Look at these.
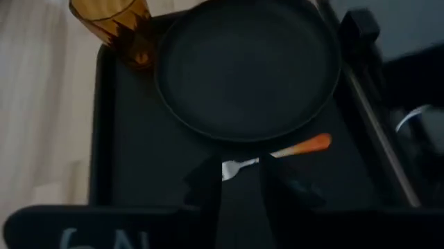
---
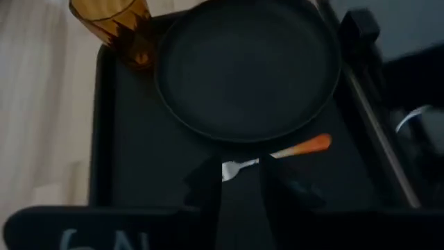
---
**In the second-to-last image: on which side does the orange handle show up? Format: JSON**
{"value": "right"}

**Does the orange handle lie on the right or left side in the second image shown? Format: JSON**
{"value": "right"}

